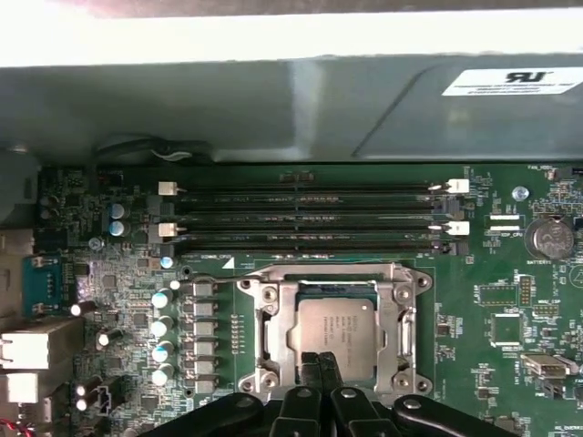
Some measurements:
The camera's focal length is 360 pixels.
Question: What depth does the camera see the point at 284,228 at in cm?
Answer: Approximately 19.1 cm.

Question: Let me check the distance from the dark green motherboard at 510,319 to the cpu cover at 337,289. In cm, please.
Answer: Approximately 9.5 cm.

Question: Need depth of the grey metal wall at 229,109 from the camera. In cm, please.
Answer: I'd say 11.6 cm.

